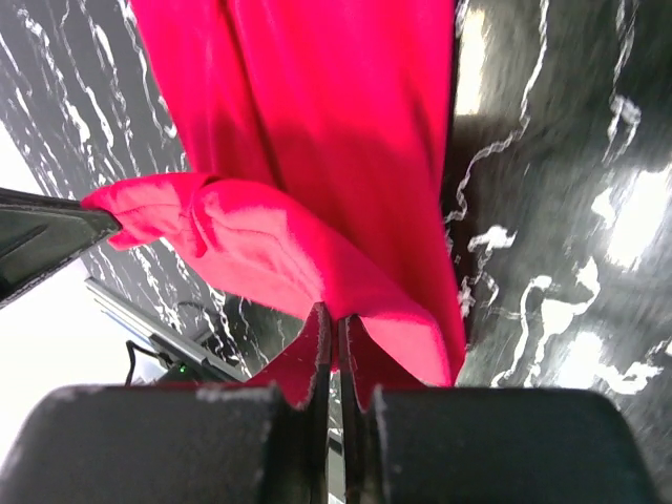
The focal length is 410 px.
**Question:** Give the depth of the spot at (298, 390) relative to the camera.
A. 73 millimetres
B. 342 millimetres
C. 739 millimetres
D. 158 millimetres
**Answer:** A

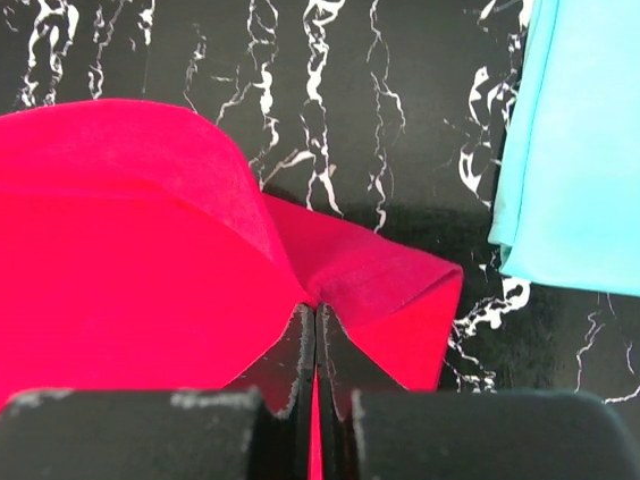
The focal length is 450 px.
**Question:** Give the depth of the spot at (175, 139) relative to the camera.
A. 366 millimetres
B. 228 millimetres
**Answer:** B

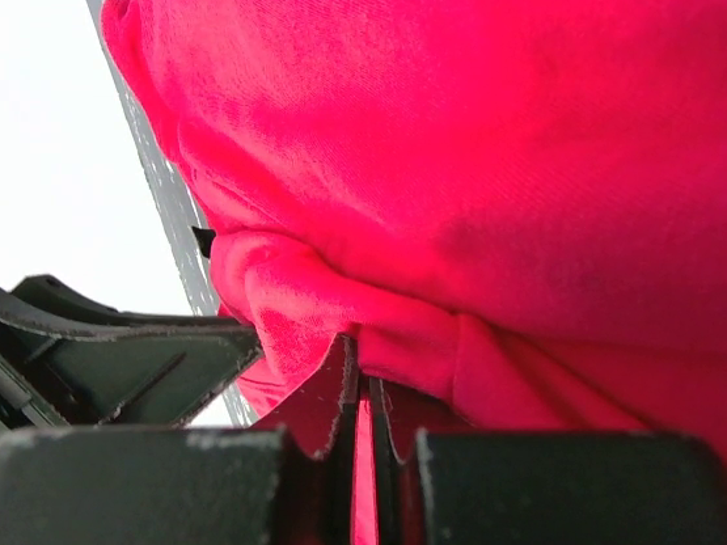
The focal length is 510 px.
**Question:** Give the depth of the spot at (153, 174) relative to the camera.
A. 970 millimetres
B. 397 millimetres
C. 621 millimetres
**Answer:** B

